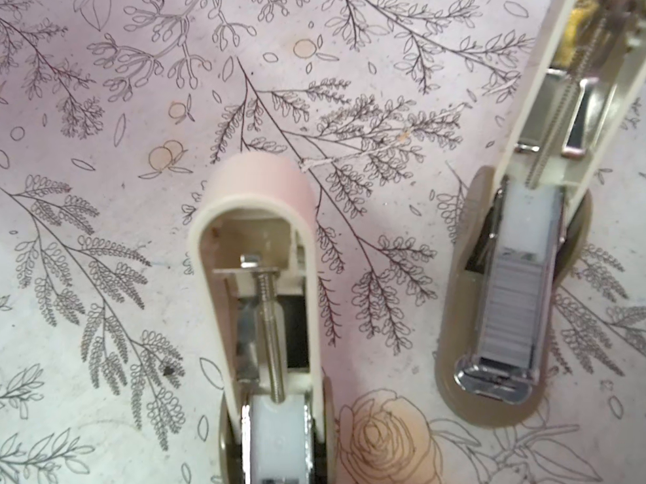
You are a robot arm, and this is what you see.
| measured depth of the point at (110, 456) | 119 millimeters |
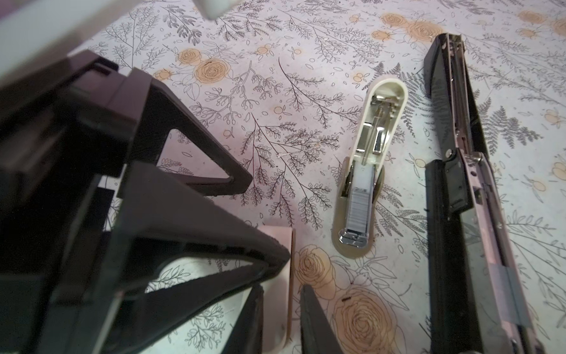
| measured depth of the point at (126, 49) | 268 millimeters |
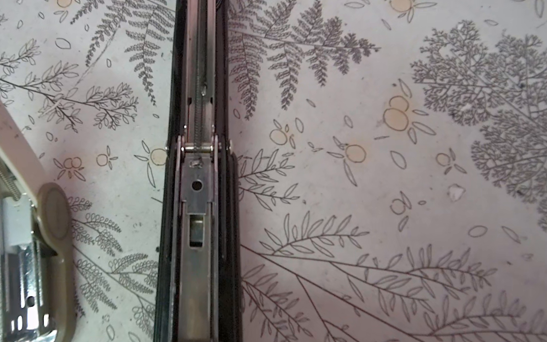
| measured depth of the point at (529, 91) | 179 millimeters |
